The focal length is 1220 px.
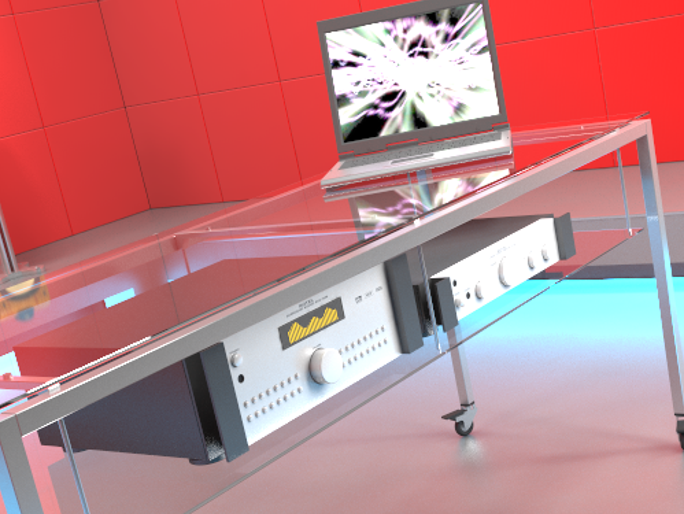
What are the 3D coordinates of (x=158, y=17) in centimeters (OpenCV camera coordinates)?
(-83, -108, 564)

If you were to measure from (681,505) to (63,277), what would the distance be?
46.7 inches

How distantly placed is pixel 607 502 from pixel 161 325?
47.8 inches

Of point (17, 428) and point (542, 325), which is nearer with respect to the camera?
point (17, 428)

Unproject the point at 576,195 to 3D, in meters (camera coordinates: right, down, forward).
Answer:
(0.79, -0.21, 4.08)

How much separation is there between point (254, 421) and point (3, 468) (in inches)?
15.6

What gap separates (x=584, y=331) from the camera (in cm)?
340

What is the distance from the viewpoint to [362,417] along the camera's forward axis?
3069mm

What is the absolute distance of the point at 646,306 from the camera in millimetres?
3518

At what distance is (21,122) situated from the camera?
547 cm

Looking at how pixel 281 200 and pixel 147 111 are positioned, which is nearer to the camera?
pixel 281 200

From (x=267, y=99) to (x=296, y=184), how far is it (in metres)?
3.09

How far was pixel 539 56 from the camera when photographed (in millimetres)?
4524

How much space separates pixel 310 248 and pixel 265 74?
3785mm

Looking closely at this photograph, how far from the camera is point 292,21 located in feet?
17.0

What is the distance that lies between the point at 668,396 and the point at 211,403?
5.16 feet

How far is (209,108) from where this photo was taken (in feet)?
18.4

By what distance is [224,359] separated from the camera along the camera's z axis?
4.80 feet

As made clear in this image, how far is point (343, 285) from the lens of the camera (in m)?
1.67

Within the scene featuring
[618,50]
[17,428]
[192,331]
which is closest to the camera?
[17,428]

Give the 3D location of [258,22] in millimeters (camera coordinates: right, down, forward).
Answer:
(-355, -995, 5291)

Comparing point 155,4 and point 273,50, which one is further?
point 155,4

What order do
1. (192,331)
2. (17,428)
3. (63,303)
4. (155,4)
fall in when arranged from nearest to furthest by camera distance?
(17,428) → (192,331) → (63,303) → (155,4)
